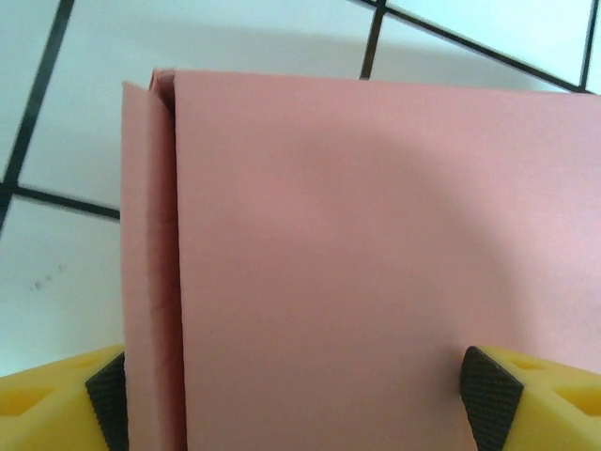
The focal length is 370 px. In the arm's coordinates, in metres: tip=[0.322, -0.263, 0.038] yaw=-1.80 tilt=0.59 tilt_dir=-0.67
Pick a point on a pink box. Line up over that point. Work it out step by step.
Pink box: pixel (376, 255)
Spot straight below the gripper: (304, 362)
Gap right in the picture ≈ 0.018 m
Gap up in the picture ≈ 0.028 m
Picture right, in the arm's axes = (cos(yaw), sin(yaw)) = (cos(-1.80), sin(-1.80)) = (-0.227, -0.974)
Picture up, in the arm's axes = (-sin(yaw), cos(yaw)) = (0.974, -0.227)
Move = gap right × picture right + gap up × picture up = 0.018 × (-0.227, -0.974) + 0.028 × (0.974, -0.227) = (0.023, -0.024) m
Target = tip + move = (0.322, -0.263) + (0.023, -0.024) = (0.345, -0.287) m
Distance to move = √(0.023² + (-0.024)²) = 0.033 m
Lined up before the move (within 0.02 m)? 0.033 ≥ 0.02, so no
